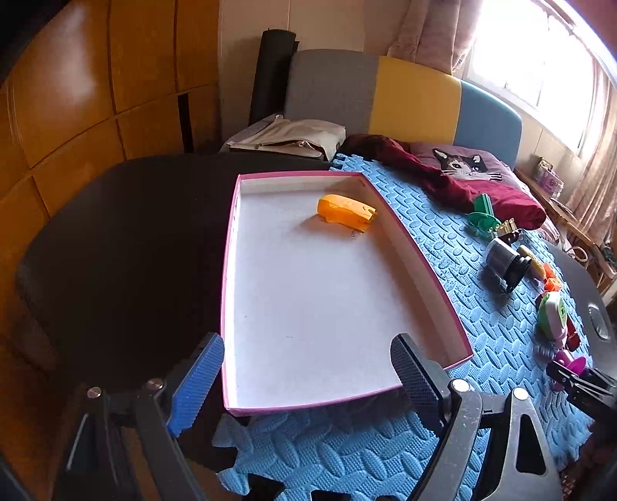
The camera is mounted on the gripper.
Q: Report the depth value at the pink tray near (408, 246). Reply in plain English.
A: Roughly 24.1 centimeters.
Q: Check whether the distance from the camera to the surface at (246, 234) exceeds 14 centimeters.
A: Yes
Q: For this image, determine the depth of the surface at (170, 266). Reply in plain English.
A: 26.0 centimeters, roughly.
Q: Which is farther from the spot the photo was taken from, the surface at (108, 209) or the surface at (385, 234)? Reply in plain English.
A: The surface at (108, 209), by depth.
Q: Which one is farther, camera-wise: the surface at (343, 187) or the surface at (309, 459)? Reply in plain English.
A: the surface at (343, 187)
